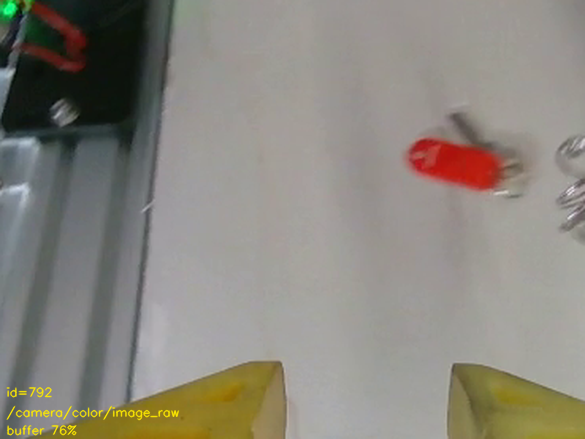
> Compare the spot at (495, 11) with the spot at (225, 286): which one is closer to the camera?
The spot at (225, 286)
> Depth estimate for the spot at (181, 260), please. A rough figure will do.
Approx. 298 mm
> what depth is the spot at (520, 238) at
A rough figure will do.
Approx. 284 mm
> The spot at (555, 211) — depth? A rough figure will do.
Approx. 289 mm
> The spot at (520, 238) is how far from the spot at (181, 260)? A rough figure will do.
Approx. 158 mm
